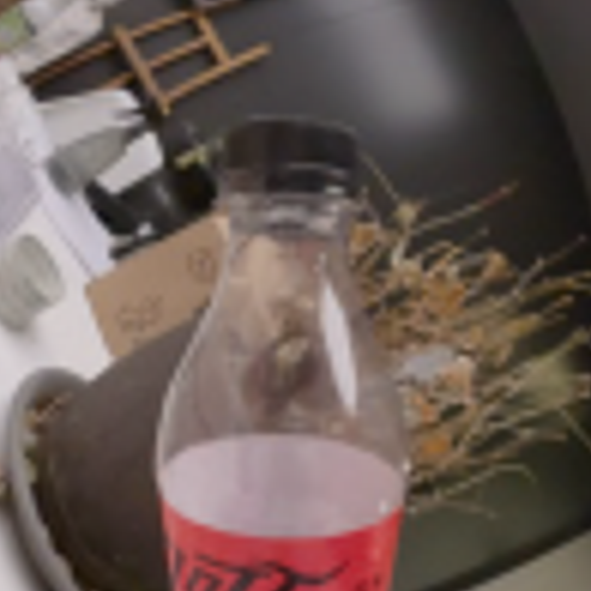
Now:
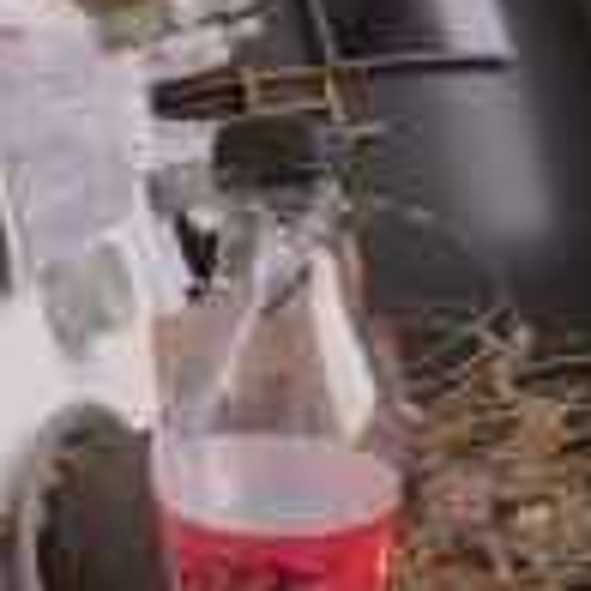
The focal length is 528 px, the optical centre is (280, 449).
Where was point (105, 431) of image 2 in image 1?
[65, 388]
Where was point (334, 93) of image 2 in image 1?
[211, 30]
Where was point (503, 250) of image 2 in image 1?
[406, 135]
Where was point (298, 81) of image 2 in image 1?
[173, 28]
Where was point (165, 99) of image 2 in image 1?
[47, 82]
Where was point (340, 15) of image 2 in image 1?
out of view
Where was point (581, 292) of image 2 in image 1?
[498, 157]
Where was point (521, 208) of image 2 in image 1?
[419, 92]
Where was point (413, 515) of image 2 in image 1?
hidden
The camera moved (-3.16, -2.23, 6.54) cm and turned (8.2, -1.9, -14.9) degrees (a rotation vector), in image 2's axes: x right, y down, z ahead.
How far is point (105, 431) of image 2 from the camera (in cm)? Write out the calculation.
In image 1: (65, 388)
Lens distortion: too large to triangulate
Estimated depth ≈ 41.6 cm
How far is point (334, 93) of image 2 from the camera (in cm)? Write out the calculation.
In image 1: (211, 30)
Lens distortion: too large to triangulate
Estimated depth ≈ 186.8 cm
